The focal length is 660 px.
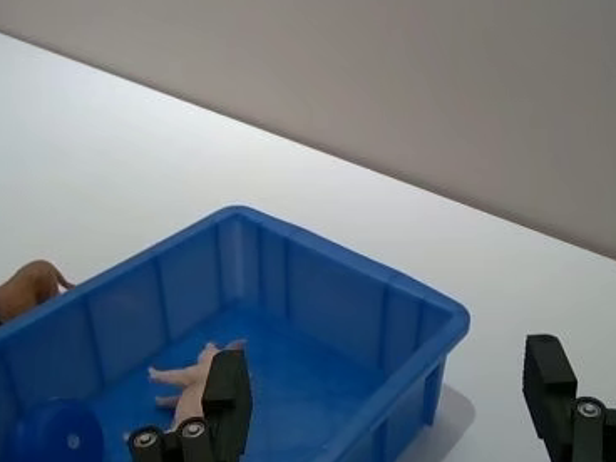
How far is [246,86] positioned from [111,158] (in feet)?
0.515

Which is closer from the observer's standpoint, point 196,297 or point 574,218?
point 196,297

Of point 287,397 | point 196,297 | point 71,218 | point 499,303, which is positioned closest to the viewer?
point 287,397

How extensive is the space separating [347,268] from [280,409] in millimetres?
88

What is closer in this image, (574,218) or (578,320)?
(578,320)

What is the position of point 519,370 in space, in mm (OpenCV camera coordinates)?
(134, 88, 410)

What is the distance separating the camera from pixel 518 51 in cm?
49.7

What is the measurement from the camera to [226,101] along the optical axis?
2.383ft

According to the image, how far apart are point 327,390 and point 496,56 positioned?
29.6 cm

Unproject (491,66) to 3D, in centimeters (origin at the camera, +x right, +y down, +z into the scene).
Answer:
(14.8, -13.4, 51.7)

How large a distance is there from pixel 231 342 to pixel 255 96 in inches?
13.57

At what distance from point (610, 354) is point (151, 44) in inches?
23.37

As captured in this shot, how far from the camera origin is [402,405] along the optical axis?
328 millimetres

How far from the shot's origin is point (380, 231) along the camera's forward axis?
0.544m

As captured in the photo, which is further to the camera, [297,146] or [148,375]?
[297,146]

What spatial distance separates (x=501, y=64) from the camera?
510mm

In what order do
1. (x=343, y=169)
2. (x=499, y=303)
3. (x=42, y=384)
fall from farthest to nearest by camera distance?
(x=343, y=169) > (x=499, y=303) > (x=42, y=384)

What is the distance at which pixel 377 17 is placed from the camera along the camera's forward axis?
22.19 inches

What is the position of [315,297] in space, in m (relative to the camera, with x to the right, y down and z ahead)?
(0.005, 0.041, 0.413)

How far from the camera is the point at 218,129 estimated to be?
695 mm

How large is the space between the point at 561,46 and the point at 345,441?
0.345 m

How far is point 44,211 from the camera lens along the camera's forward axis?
0.570 metres

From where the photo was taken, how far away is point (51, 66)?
0.840m
